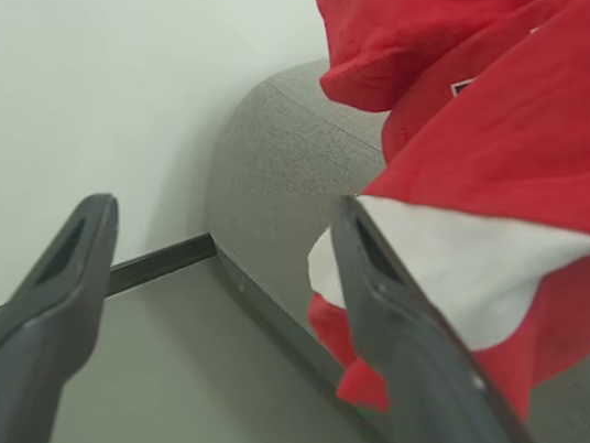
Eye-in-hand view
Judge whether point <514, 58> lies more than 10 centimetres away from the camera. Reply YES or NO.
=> YES
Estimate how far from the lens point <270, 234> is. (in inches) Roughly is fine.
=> 23 inches
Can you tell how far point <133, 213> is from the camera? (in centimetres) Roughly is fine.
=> 66 centimetres
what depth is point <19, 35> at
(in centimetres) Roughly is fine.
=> 45 centimetres
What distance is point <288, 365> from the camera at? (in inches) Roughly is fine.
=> 27 inches
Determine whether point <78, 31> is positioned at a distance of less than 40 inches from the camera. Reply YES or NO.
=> YES
